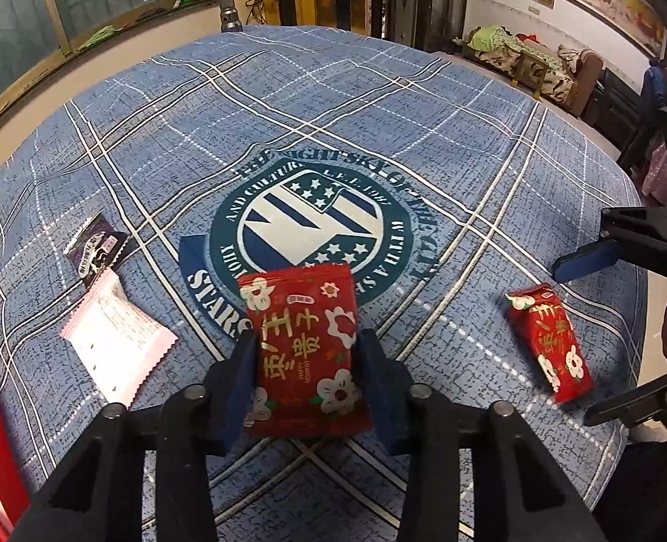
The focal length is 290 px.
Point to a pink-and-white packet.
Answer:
[116, 340]

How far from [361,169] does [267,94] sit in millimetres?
154

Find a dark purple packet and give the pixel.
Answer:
[97, 249]

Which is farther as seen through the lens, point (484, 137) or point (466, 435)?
point (484, 137)

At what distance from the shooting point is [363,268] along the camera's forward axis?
15.1cm

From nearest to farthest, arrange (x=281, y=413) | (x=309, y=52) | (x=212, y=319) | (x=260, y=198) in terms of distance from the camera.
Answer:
(x=281, y=413) → (x=212, y=319) → (x=260, y=198) → (x=309, y=52)

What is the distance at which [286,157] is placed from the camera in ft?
0.659

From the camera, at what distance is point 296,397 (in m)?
0.102

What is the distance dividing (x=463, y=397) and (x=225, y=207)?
0.175 meters

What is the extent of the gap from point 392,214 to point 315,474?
145 mm

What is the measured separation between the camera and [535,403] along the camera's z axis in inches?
4.25

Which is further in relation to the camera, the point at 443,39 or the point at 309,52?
the point at 443,39

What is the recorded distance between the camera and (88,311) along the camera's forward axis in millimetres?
120

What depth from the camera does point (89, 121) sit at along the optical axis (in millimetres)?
209

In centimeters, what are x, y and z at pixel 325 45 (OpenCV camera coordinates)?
(-0.4, -34.2, 33.9)

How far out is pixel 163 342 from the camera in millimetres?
120

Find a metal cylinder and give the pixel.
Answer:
(230, 6)

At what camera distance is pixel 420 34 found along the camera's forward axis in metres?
1.421

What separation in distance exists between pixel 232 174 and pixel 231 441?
7.03 inches

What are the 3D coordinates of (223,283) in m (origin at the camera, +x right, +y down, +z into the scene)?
(-0.058, 0.007, 0.144)
